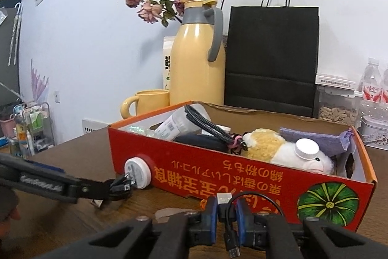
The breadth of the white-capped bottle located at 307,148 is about 3.0 cm.
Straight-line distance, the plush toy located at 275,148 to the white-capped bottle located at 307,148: 3.9 cm.
